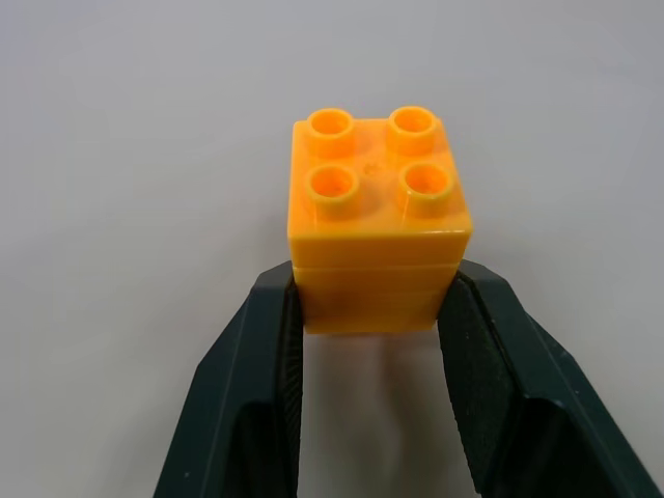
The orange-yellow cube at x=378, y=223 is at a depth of 3 inches.
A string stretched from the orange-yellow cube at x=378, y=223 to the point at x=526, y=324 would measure 1 inch.
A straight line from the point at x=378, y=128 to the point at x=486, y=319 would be 2 inches long.
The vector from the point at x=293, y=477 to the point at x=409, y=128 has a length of 3 inches.
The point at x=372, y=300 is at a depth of 3 inches.
